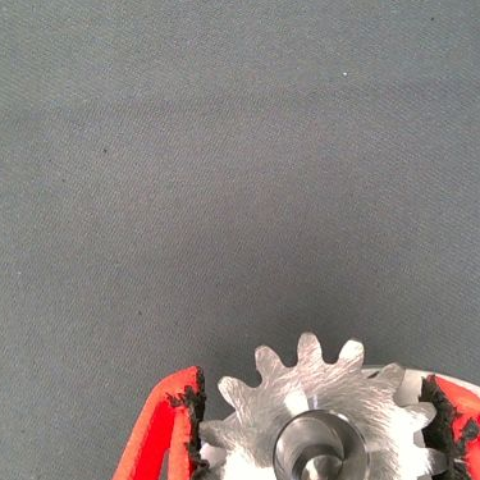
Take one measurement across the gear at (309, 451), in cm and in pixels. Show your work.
Real size: about 3.4 cm
Endpoints: (224, 451), (435, 451)
Apparent size = 435 - 224 = 211 px
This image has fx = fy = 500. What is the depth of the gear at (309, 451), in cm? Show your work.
Distance = focal length * real size / apparent size = 500 * 3.4 / 211 = 8.1 cm
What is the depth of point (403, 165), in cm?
14.3
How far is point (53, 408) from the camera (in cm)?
13.1
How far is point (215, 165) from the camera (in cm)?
13.9
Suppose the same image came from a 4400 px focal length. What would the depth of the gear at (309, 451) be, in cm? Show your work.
Distance = focal length * real size / apparent size = 4400 * 3.4 / 211 = 70.9 cm
